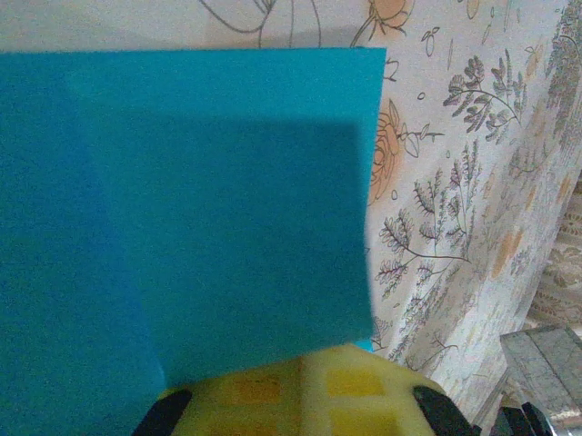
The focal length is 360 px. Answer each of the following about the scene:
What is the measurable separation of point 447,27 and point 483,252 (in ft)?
0.513

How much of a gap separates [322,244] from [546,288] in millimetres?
663

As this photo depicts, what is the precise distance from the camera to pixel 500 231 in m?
0.236

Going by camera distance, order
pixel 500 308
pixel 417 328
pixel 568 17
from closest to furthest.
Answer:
pixel 417 328 < pixel 568 17 < pixel 500 308

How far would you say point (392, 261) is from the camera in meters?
0.123

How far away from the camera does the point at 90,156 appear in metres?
0.048

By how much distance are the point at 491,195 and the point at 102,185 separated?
0.197 m

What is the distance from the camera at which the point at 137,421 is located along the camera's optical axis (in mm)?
70

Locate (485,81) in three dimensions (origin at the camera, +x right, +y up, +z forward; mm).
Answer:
(74, 53, 137)

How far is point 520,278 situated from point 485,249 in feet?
0.680

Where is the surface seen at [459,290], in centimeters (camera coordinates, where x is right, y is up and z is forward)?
(9.5, -4.1, 20.2)

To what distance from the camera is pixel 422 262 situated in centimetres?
14.5

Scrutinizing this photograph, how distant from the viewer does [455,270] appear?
0.184 meters

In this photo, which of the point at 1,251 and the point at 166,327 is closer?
the point at 1,251

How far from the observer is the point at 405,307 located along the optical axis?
146mm

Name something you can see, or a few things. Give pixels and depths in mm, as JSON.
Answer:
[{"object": "folded paper", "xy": [228, 209], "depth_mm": 66}]

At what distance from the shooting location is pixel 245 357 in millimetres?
76

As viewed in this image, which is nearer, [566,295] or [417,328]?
[417,328]
